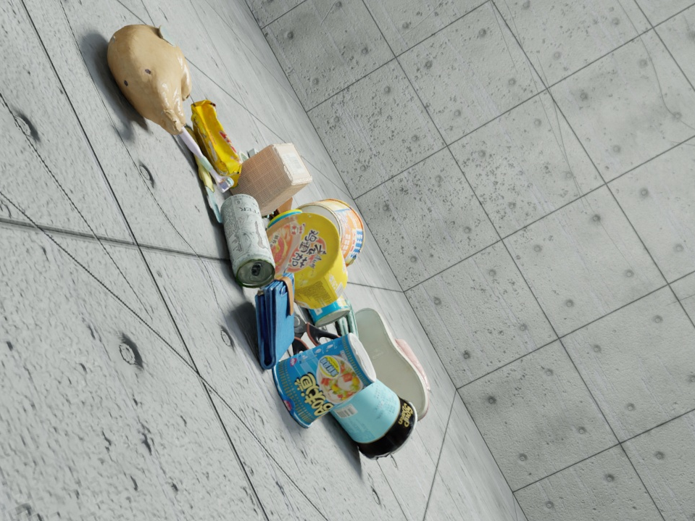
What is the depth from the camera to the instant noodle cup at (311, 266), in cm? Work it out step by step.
Edge pixels: (307, 212), (307, 308)
True size across the line of sight ≈ 15.6 cm
Size in pixels = 308 − 212 = 96 px
Focal length ≈ 660 px
Depth = focal length × true size / size in pixels = 660 × 15.6 / 96 = 107.2 cm
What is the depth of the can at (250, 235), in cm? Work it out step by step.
Edge pixels: (237, 194), (258, 288)
True size across the line of sight ≈ 13.7 cm
Size in pixels = √((258 − 237)² + (288 − 194)²) = 96 px
Depth = focal length × true size / size in pixels = 660 × 13.7 / 96 = 94.2 cm
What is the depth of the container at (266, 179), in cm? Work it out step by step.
Edge pixels: (232, 194), (295, 146)
True size across the line of sight ≈ 13.4 cm
Size in pixels = √((295 − 232)² + (194 − 146)²) = 79 px
Depth = focal length × true size / size in pixels = 660 × 13.4 / 79 = 111.9 cm
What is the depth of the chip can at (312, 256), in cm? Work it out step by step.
Edge pixels: (310, 212), (310, 314)
True size across the line of sight ≈ 18.4 cm
Size in pixels = 314 − 212 = 102 px
Depth = focal length × true size / size in pixels = 660 × 18.4 / 102 = 119.1 cm
